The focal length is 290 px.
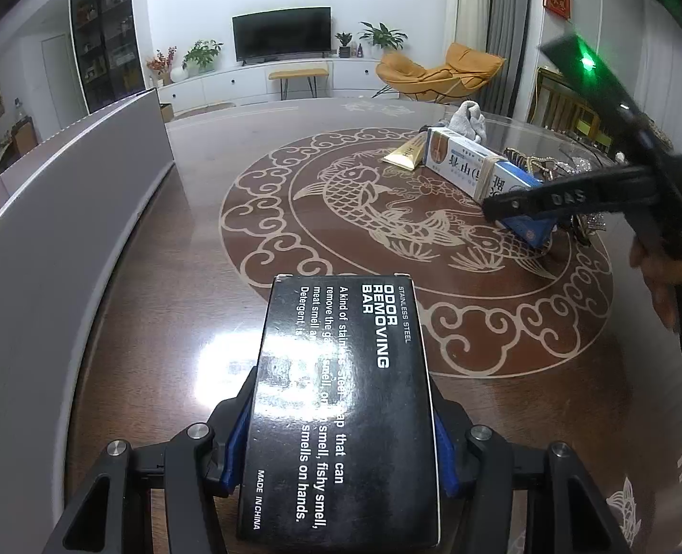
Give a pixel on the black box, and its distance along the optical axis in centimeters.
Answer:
(341, 398), 8.7 centimeters

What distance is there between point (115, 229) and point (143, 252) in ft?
0.11

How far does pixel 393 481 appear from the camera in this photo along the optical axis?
0.225 feet

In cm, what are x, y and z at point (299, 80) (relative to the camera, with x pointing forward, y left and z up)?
(219.8, 36.1, 178.1)

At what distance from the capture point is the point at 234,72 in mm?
2134

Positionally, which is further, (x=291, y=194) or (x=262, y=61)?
(x=262, y=61)

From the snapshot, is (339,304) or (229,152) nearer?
(339,304)

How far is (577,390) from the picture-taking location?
0.12 m

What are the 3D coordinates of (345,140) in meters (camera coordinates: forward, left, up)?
(0.319, -0.005, 0.161)

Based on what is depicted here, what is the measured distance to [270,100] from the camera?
2.37 m

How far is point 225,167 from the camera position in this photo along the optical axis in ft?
0.92

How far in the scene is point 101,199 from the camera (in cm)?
15.6

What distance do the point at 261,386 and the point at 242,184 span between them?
0.683 ft

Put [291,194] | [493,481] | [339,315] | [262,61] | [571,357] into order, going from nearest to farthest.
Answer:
[493,481] < [339,315] < [571,357] < [291,194] < [262,61]

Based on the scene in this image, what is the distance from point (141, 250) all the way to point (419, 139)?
0.29 metres

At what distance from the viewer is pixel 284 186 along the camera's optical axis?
24.2 centimetres

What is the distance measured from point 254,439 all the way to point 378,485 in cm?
4.0

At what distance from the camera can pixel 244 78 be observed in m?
2.19
